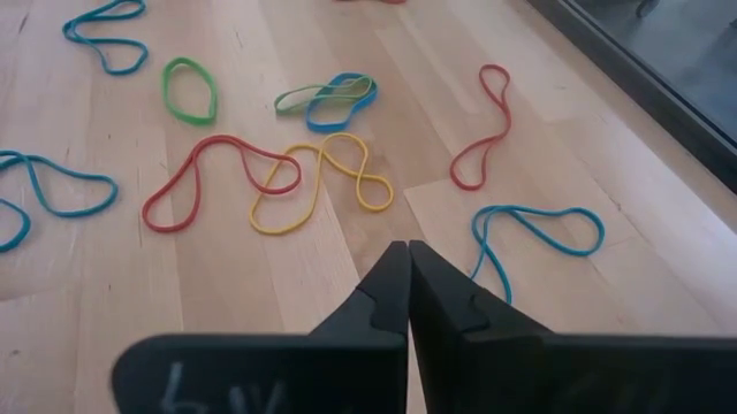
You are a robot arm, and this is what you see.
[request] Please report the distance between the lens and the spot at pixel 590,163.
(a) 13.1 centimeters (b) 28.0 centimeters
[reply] (b) 28.0 centimeters
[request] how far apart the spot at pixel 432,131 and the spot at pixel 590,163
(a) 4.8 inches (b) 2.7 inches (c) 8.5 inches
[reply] (a) 4.8 inches
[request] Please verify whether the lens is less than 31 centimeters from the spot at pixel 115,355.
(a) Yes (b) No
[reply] (a) Yes
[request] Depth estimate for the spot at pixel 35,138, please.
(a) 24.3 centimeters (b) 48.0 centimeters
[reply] (a) 24.3 centimeters
